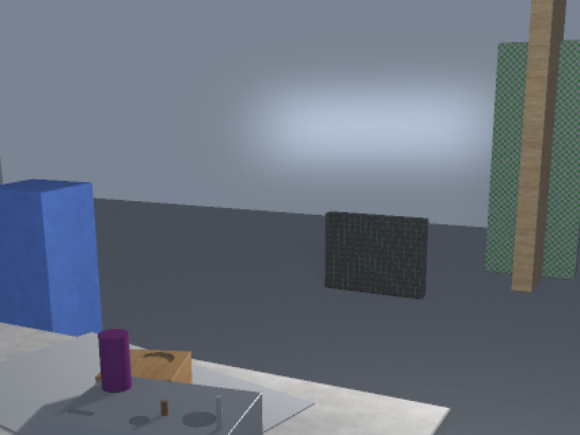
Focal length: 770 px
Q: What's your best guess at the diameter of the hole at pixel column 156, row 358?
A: about 49 mm
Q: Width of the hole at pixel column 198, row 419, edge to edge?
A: about 38 mm
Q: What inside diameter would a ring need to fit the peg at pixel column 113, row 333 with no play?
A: about 36 mm
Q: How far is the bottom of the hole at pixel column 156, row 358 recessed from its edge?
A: about 4 mm
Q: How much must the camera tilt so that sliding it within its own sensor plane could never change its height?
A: about 79 degrees
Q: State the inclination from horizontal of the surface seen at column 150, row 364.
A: about 5 degrees
